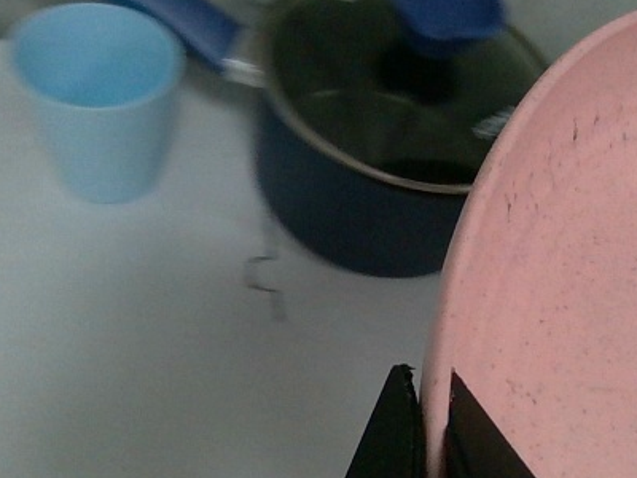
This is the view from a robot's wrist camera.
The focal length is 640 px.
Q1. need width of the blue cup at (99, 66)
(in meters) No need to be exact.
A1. Approximately 0.07m.

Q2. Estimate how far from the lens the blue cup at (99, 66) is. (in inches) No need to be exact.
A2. 13in or so.

